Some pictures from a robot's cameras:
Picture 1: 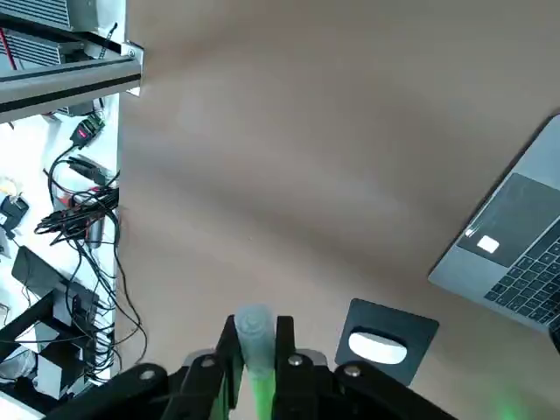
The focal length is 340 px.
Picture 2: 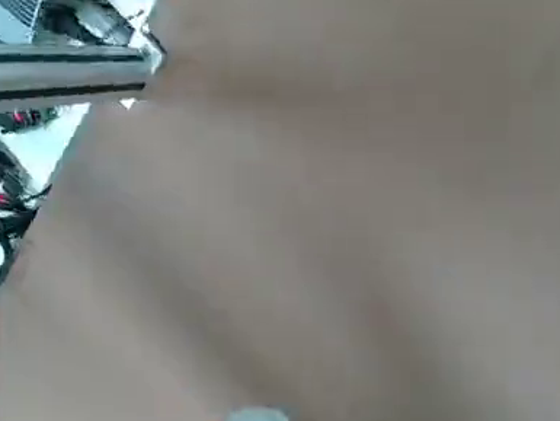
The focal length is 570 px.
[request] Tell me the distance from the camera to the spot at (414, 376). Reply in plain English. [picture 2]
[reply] The distance from the camera to the spot at (414, 376) is 55.3 centimeters.
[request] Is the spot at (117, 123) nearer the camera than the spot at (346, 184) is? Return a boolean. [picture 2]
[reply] false
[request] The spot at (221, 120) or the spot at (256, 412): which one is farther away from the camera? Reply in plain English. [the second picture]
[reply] From the camera's viewpoint, the farther of the spot at (221, 120) and the spot at (256, 412) is the spot at (221, 120).
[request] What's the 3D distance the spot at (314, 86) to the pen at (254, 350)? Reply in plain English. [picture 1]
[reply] distance from the spot at (314, 86) to the pen at (254, 350) is roughly 42.3 centimeters
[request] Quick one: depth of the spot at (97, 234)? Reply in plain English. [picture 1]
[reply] The spot at (97, 234) has a depth from the camera of 78.3 centimeters.
